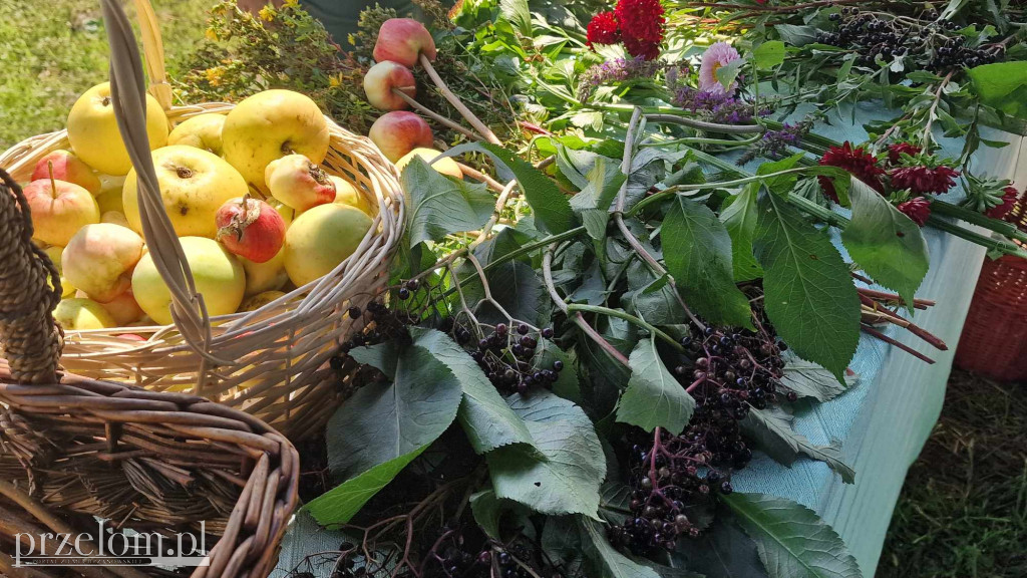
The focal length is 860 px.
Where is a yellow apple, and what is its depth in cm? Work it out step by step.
Pixel: (187, 190)
Edges: (121, 200), (244, 180)
Apparent span = sqrt((244 - 121)**2 + (200 - 180)**2) = 125 px
Actual span ~ 8.8 cm
Depth = focal length * actual span / apparent span = 860 * 8.8 / 125 = 60.5 cm
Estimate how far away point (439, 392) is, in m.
0.484
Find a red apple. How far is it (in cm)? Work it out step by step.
Pixel: (251, 229)
Edges: (218, 209), (281, 247)
Apparent span = sqrt((281 - 218)**2 + (247 - 209)**2) = 74 px
Actual span ~ 4.9 cm
Depth = focal length * actual span / apparent span = 860 * 4.9 / 74 = 56.9 cm
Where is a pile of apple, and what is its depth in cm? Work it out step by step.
Pixel: (206, 201)
Edges: (36, 229), (353, 189)
Apparent span = sqrt((353 - 36)**2 + (229 - 189)**2) = 320 px
Actual span ~ 22.9 cm
Depth = focal length * actual span / apparent span = 860 * 22.9 / 320 = 61.5 cm
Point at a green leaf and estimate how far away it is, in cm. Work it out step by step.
Pixel: (806, 286)
Edges: (767, 196), (843, 378)
Apparent span = sqrt((843 - 767)**2 + (378 - 196)**2) = 197 px
Actual span ~ 12.0 cm
Depth = focal length * actual span / apparent span = 860 * 12.0 / 197 = 52.4 cm
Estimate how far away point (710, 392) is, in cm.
50.5
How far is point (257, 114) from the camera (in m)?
0.649
